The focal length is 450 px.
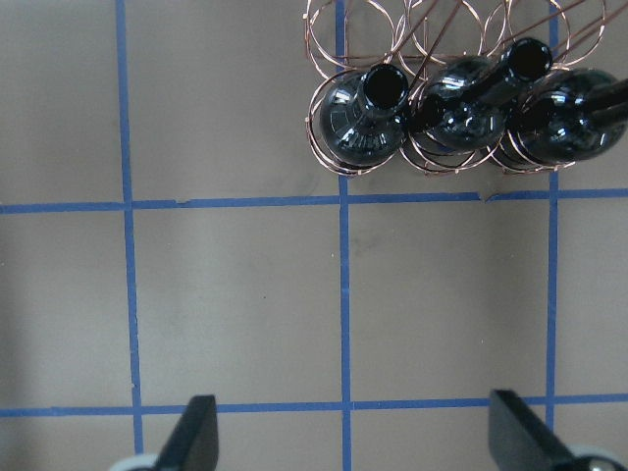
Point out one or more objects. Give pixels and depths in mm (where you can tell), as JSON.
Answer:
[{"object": "bottles", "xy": [363, 119]}, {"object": "basket", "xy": [333, 29], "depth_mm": 501}]

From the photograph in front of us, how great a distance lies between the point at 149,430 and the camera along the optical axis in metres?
0.533

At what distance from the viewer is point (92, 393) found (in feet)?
1.740

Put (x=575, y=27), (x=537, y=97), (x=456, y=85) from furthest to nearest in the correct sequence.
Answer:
1. (x=575, y=27)
2. (x=537, y=97)
3. (x=456, y=85)

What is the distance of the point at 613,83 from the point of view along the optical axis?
0.999ft

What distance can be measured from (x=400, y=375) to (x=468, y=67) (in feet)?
1.136

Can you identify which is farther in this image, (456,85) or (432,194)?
(432,194)

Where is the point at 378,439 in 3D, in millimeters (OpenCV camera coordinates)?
(69, 243, 534)

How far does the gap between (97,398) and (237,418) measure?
16.6cm

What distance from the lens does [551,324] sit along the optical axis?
0.525m

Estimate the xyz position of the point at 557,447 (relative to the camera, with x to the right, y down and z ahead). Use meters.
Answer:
(0.059, 0.053, 0.112)

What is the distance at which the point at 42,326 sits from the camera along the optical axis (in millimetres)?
525

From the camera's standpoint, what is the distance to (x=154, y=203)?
20.28 inches

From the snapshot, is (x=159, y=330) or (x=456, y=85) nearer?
(x=456, y=85)

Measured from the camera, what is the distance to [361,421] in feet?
1.746

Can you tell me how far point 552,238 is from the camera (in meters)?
0.518

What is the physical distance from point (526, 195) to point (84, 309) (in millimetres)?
523

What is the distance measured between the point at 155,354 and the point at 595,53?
0.605 meters
